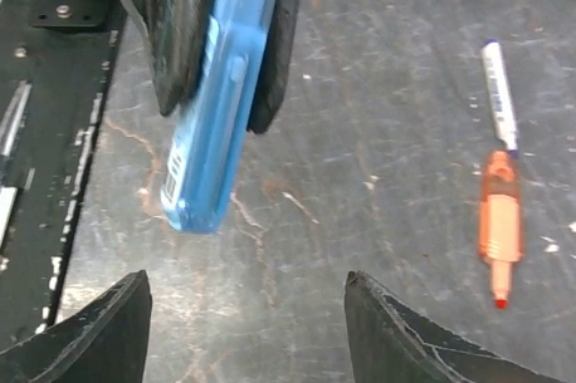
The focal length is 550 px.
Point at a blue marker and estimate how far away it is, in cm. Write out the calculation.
Position in the image: (210, 132)
Opposite edges: (202, 66), (257, 79)
Apparent size = sqrt((257 - 202)**2 + (79 - 66)**2) = 57 px
Actual size ~ 1.2 cm
Depth = focal length * actual size / apparent size = 550 * 1.2 / 57 = 11.6 cm
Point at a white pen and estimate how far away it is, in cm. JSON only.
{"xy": [491, 50], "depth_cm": 43.7}
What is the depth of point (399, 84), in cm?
43.3
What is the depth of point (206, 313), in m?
0.359
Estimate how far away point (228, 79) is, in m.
0.113
